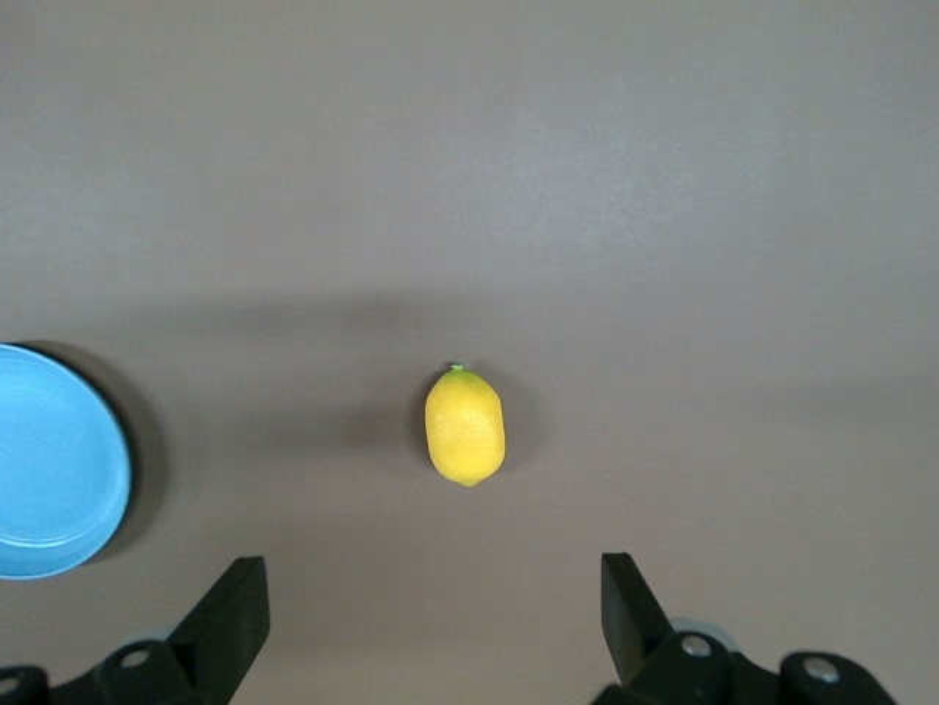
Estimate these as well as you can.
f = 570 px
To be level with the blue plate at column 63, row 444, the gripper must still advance 11.8 inches.
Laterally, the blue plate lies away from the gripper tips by 12.8 inches left.
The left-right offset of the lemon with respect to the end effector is 0.3 inches right.
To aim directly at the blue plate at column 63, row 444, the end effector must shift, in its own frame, down.
